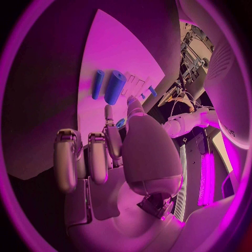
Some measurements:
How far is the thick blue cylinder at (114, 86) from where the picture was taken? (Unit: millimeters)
The depth of the thick blue cylinder at (114, 86) is 130 mm.
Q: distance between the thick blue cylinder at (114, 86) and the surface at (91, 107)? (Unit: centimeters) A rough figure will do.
distance from the thick blue cylinder at (114, 86) to the surface at (91, 107) is roughly 8 cm
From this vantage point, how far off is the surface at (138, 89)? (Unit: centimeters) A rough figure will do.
The z-distance from the camera to the surface at (138, 89) is 22 cm.
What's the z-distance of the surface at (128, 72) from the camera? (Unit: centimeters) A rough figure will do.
From the lens, the surface at (128, 72) is about 16 cm away.
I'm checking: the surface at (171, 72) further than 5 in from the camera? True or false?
True
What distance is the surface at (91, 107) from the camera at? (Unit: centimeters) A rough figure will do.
The camera sees the surface at (91, 107) at a depth of 17 cm.
